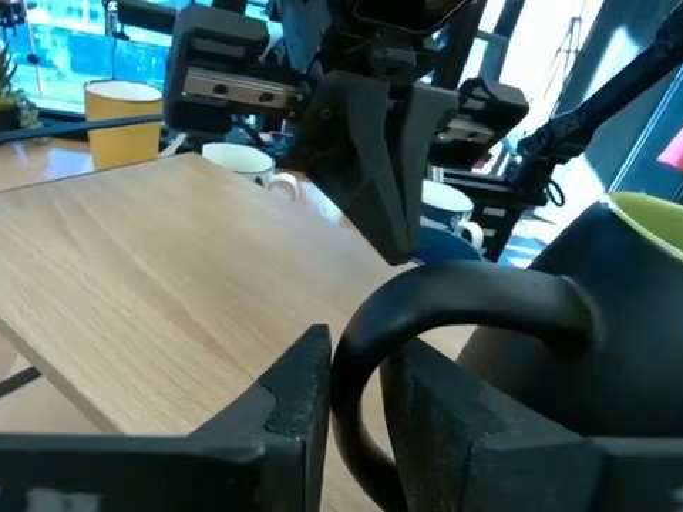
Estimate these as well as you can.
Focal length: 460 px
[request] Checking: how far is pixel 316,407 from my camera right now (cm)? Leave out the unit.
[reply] 6.9
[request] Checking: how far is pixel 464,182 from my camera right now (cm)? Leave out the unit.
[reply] 85.1
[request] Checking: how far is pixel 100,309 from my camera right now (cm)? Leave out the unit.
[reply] 19.6
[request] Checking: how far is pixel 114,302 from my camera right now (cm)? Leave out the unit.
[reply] 20.2
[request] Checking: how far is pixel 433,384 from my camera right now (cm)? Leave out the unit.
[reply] 7.4
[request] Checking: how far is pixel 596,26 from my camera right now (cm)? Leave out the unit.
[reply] 274.2
